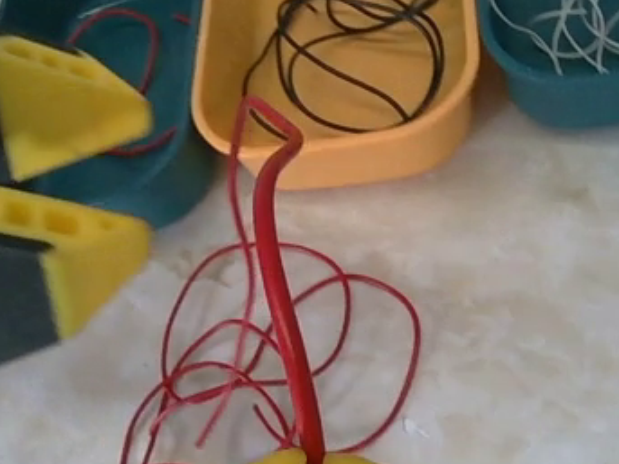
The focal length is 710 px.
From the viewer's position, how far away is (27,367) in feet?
1.457

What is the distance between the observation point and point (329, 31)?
1.590 feet

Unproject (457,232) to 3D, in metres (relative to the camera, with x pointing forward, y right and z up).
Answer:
(0.398, 0.083, 0.000)

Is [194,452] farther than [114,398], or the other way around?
[114,398]

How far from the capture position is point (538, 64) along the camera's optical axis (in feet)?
1.389

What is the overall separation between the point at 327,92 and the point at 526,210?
151 mm

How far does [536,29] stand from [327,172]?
160mm

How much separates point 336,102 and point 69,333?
0.944ft

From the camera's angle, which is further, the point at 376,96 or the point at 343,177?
the point at 376,96

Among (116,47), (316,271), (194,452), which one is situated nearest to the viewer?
(194,452)

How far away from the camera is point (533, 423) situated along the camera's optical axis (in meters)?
0.343

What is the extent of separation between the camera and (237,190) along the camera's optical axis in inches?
17.78

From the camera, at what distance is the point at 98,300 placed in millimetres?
211

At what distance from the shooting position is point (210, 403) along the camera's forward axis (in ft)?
1.306

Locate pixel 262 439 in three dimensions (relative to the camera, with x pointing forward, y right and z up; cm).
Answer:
(38.0, -2.5, -11.1)

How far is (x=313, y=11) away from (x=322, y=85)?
0.065 metres

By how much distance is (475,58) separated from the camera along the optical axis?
14.38 inches

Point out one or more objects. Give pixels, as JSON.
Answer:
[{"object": "red cable", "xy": [273, 237]}]
